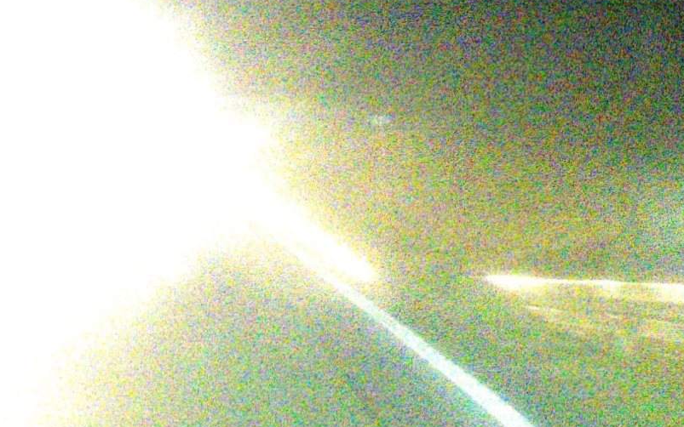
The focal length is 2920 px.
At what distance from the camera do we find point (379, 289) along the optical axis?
22.9 metres

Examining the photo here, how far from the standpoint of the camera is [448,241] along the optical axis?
91.1 feet

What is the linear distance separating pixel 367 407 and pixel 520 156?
1863cm

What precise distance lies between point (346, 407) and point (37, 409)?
152cm

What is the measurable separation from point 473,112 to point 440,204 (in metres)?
7.23

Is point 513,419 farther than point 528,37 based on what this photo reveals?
No

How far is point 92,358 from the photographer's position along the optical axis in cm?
1671

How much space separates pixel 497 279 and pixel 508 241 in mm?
4211

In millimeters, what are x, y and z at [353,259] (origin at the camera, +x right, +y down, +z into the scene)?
(110, 425, 26762)

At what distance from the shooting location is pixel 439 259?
2613 centimetres

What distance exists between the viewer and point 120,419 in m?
13.8

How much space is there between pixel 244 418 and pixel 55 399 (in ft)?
3.76

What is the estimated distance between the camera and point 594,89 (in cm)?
3328

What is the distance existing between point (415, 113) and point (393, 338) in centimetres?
2476

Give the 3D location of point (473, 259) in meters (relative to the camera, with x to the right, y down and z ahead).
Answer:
(1.14, 0.40, 25.57)

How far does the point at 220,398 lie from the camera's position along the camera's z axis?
48.3ft

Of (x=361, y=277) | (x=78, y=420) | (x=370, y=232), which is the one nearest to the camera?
(x=78, y=420)

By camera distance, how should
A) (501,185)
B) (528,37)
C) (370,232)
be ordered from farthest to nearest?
(528,37), (501,185), (370,232)

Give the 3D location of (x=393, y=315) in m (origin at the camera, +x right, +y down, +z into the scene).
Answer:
(0.37, 0.73, 21.00)

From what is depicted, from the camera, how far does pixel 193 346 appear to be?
17287mm

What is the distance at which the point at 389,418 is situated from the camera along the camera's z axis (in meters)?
14.1

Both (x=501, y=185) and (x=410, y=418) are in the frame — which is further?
(x=501, y=185)
